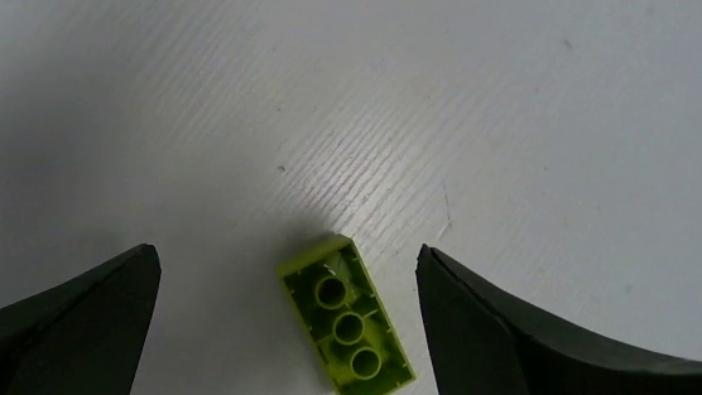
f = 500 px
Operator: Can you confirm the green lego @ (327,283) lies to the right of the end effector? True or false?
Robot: True.
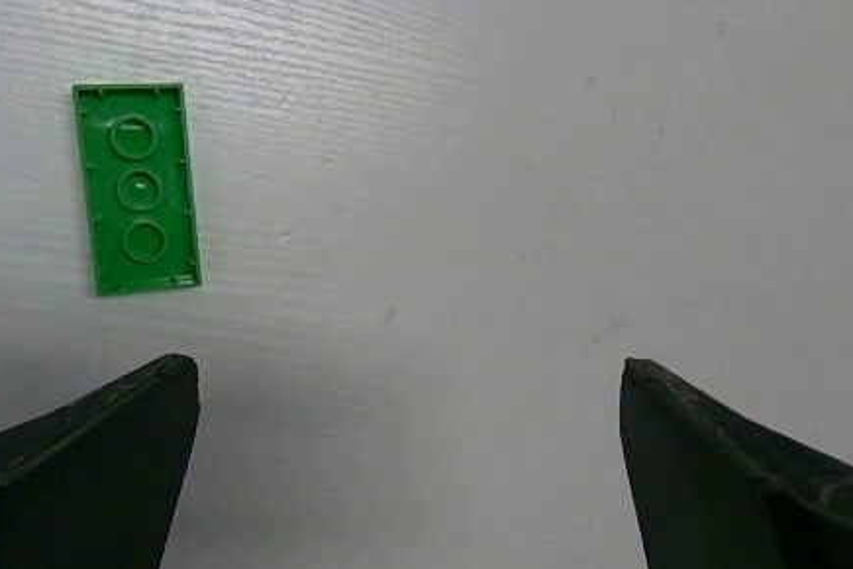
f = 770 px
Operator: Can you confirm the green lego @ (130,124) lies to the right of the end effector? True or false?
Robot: False.
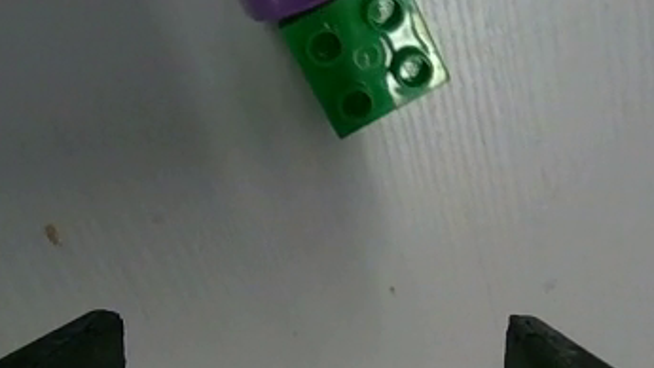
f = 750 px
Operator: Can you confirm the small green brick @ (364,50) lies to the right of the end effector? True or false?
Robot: True.
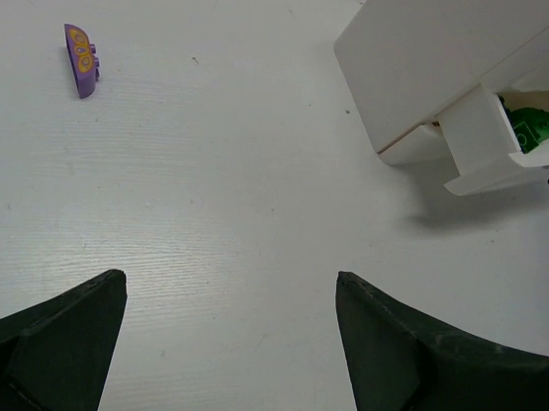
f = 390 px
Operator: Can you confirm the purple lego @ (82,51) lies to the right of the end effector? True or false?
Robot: False.
